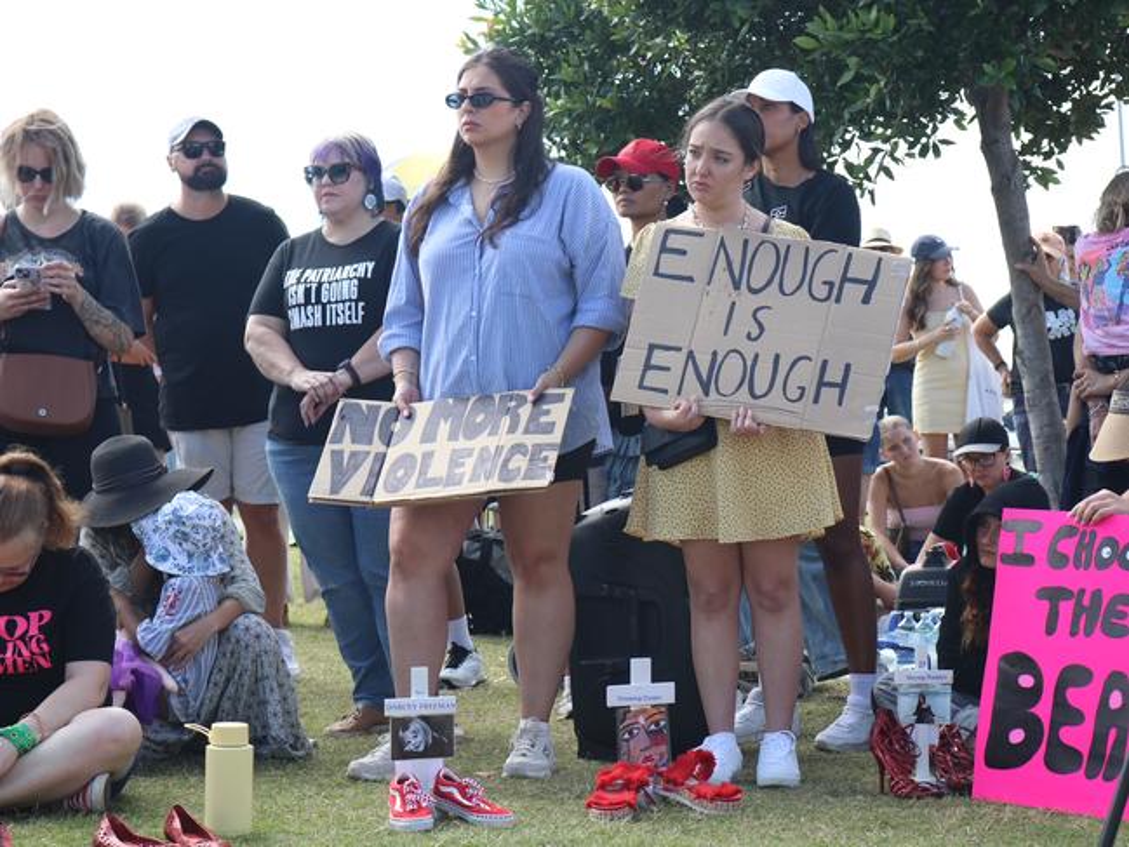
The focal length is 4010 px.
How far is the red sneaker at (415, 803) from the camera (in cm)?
1016.4
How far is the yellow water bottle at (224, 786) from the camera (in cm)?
1010.9
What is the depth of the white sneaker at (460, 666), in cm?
1601.6
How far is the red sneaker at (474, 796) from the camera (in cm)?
1025.0
